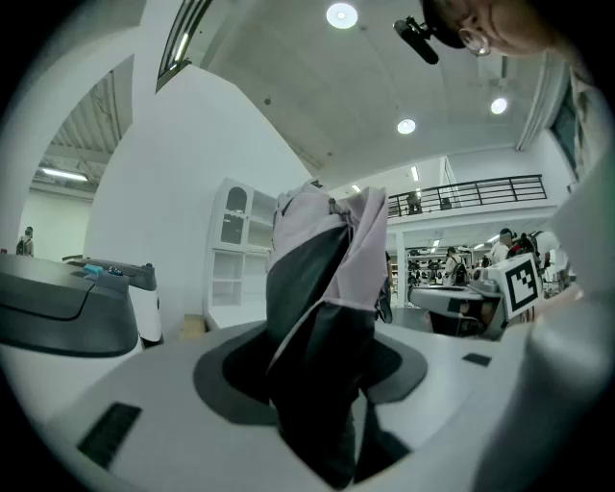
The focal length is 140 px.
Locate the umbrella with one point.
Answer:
[322,278]

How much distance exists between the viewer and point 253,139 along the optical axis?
5.126 ft

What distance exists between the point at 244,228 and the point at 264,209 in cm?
51.4

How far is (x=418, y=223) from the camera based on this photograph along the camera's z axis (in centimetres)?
348.1

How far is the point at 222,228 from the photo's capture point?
108.8 centimetres

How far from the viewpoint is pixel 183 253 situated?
40.70 inches

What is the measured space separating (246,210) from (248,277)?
2.296 ft

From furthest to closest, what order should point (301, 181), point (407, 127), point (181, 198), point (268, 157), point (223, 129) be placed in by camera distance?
point (407, 127)
point (301, 181)
point (268, 157)
point (223, 129)
point (181, 198)

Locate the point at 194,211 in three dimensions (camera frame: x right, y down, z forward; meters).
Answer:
(-1.037, -0.324, 1.114)

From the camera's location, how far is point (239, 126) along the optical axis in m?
1.418

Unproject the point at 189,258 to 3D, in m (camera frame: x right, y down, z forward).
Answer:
(-1.042, 0.105, 1.075)

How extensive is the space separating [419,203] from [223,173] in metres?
5.148

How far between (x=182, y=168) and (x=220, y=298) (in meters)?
1.294

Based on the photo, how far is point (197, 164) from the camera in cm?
110.7

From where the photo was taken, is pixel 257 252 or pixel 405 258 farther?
pixel 405 258

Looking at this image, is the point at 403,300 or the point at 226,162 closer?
the point at 226,162

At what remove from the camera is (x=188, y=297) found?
1031 mm

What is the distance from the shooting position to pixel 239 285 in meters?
1.202
